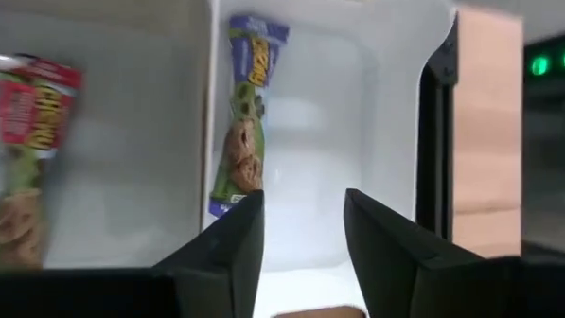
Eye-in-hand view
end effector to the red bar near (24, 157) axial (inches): 2
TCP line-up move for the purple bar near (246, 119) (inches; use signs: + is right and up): (-1, +0)
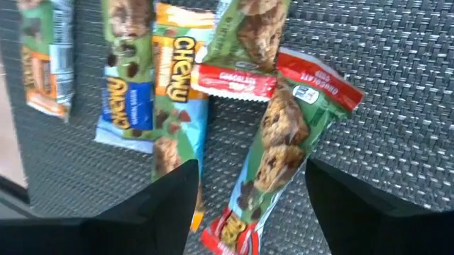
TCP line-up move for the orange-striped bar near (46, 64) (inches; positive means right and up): (-5, +2)
